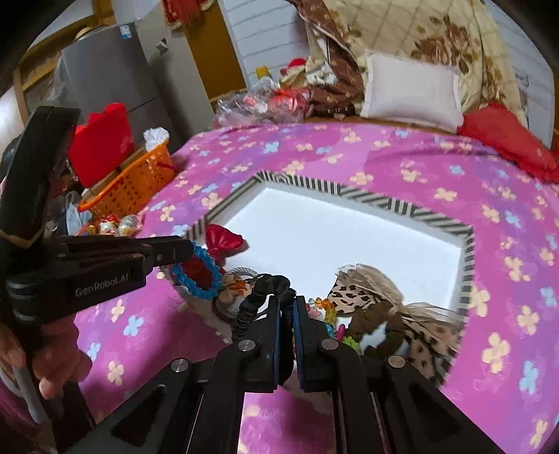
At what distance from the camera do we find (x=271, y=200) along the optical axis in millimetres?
340

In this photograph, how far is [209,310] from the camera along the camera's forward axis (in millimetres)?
229

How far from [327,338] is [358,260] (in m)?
0.159

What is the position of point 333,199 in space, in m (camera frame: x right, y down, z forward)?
(0.073, -0.068, 0.290)

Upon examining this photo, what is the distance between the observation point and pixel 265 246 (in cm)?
27.6

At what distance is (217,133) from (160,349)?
30.98 inches

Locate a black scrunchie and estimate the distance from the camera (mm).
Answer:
(269,286), 131 mm

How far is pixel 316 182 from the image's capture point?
0.957 ft

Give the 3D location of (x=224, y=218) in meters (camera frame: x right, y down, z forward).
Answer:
(-0.087, -0.047, 0.324)

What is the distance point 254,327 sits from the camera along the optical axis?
93 mm

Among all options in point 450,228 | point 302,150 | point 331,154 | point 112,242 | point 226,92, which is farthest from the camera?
point 226,92

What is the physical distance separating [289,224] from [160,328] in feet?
0.721

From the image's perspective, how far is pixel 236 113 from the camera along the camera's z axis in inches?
29.18

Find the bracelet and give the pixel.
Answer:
(198, 275)

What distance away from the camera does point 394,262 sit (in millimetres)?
213

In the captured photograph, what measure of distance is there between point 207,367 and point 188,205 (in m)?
0.379

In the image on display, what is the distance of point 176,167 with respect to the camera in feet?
1.783

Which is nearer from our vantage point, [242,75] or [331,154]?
[331,154]

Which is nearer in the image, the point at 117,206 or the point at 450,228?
the point at 450,228
